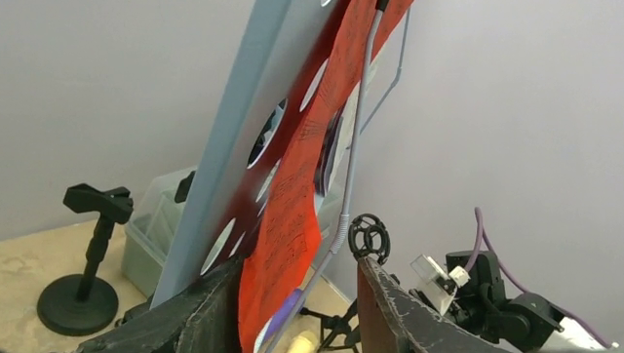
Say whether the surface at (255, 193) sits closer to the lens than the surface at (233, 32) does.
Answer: yes
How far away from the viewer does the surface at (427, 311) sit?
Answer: 92 mm
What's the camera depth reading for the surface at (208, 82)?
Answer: 805 mm
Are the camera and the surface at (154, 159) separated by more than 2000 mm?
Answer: no
